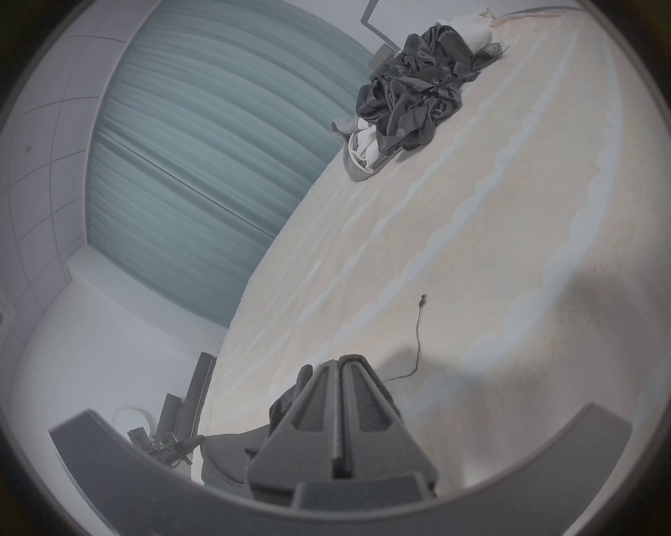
Could you estimate how far the surface at [221, 193] is from the camera? Tell me briefly. Roughly 1.35 m from the viewpoint.
Could you estimate how far the surface at [207, 234] is from the camera? Tell me briefly. Roughly 1.53 m from the viewpoint.
Could you estimate how far the surface at [209, 186] is from the camera? Tell me briefly. Roughly 1.29 m from the viewpoint.
Could you estimate how far the surface at [205, 149] is from the camera? Tell me briefly. Roughly 1.10 m from the viewpoint.
Could you estimate how far the surface at [276, 324] is from the camera? Tell me briefly. Roughly 0.33 m from the viewpoint.
Could you estimate how far the surface at [431, 202] is from the camera? Tell me briefly. Roughly 0.15 m from the viewpoint.
